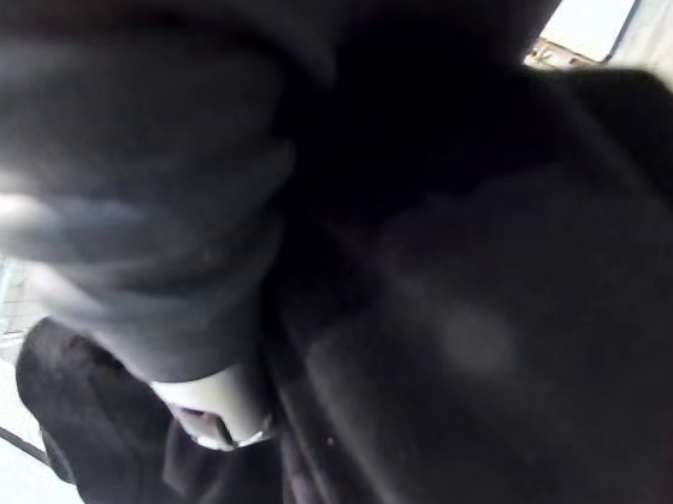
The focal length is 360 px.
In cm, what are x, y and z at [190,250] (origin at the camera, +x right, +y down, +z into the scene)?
(-2.6, 0.0, 6.5)

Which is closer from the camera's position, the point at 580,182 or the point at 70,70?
the point at 70,70

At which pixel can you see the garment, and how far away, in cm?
[507,354], 6.5 cm

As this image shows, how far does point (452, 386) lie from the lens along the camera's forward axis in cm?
6.5

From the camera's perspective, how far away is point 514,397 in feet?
0.203

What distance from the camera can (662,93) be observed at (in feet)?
0.269

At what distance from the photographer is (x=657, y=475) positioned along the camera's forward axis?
0.170ft

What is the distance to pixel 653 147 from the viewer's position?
77 millimetres

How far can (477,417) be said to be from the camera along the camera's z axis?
0.203 feet

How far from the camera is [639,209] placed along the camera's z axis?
0.243 feet

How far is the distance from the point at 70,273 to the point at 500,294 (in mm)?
78

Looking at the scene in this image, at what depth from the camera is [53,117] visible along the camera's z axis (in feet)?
0.144

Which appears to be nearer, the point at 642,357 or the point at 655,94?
the point at 642,357

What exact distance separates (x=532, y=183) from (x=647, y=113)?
0.099 ft

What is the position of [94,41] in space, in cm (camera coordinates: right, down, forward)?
(-2.6, -2.3, 4.1)

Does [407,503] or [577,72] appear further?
[577,72]

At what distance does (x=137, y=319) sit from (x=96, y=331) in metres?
0.011
